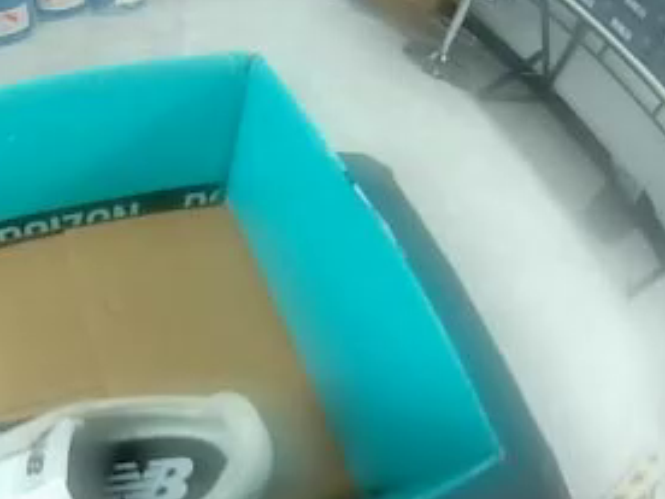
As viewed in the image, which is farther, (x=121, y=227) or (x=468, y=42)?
(x=468, y=42)

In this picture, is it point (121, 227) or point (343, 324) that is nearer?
point (343, 324)

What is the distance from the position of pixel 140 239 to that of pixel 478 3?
124.06 inches

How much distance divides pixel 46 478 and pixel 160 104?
247 millimetres

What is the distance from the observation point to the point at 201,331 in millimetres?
355

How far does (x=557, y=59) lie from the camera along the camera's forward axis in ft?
8.364

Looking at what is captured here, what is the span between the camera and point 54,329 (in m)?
0.318

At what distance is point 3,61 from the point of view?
1.607m

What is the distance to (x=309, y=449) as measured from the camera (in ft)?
1.075

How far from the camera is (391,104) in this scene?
2085mm

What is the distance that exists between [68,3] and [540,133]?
2286 millimetres

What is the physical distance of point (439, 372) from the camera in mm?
244

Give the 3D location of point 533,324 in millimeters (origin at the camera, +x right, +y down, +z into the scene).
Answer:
(700, 212, 1640)

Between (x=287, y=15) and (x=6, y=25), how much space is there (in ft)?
4.192

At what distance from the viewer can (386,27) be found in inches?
101.11

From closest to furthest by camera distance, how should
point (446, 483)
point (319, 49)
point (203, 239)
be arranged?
1. point (446, 483)
2. point (203, 239)
3. point (319, 49)

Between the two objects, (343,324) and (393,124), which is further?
(393,124)

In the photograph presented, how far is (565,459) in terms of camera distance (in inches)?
54.60

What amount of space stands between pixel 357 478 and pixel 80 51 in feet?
6.438

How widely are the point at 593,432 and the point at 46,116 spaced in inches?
68.81

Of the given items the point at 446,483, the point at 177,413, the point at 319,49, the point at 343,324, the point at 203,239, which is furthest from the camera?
the point at 319,49

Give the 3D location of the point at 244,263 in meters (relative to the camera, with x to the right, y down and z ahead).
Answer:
(-0.070, 0.011, 0.401)

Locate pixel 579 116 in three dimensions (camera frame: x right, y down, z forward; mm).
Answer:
(1423, -786, 2566)
